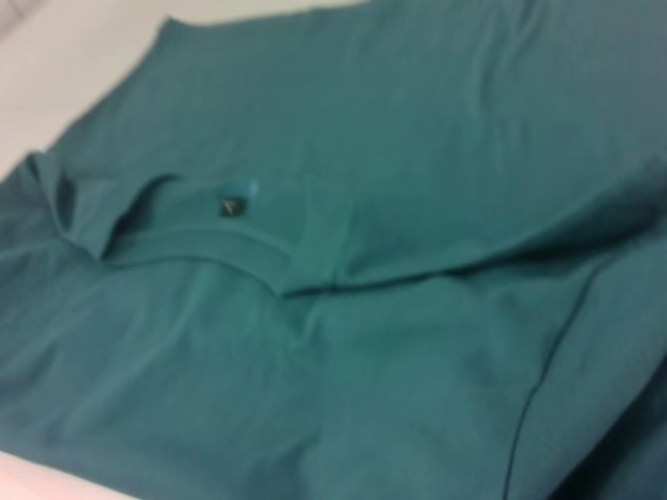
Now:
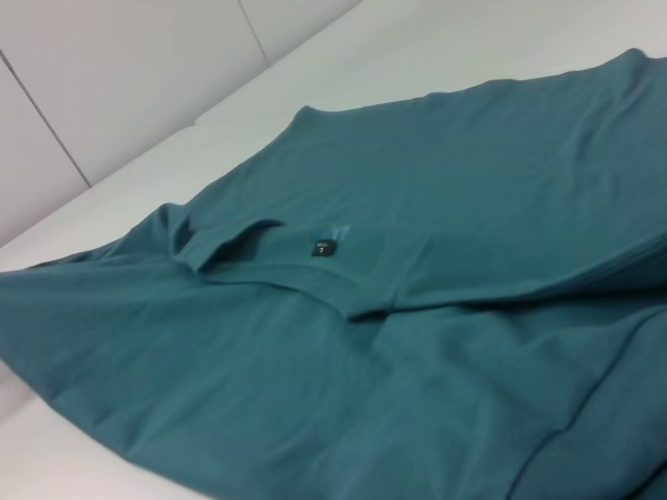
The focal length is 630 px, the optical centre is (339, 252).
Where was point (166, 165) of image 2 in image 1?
out of view
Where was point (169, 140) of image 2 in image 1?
out of view
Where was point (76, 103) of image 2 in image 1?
out of view
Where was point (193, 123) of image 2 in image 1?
out of view
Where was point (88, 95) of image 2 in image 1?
out of view
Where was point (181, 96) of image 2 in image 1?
out of view
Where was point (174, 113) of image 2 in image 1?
out of view
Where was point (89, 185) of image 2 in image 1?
out of view
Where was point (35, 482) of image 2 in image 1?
out of view
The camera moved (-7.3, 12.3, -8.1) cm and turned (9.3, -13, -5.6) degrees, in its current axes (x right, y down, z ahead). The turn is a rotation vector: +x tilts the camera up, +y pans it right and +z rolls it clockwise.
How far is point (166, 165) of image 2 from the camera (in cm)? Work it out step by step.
In image 1: out of view, so can't triangulate
Estimated depth: about 84.1 cm
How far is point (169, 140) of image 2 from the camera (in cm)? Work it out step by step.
In image 1: out of view, so can't triangulate
Estimated depth: about 95.7 cm
